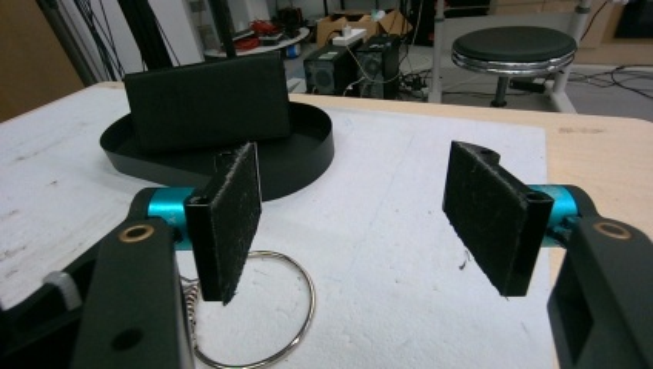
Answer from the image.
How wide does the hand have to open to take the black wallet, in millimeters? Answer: 90 millimeters
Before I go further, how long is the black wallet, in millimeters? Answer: 189 millimeters
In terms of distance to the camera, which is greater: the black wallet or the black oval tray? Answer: the black wallet
